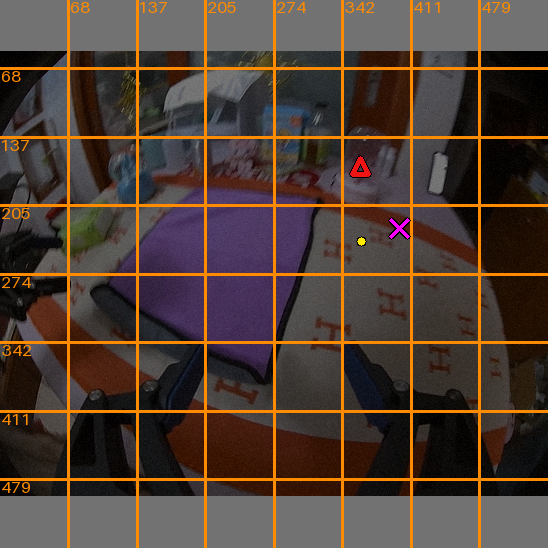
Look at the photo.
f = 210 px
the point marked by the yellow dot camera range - 13 in
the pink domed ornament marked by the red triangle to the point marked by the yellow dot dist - 7 in
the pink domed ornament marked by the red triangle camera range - 14 in
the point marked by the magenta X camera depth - 15 in
